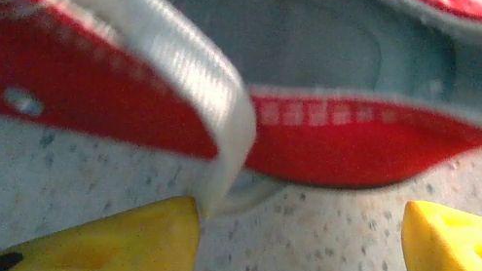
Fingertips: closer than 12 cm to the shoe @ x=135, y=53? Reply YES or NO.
YES.
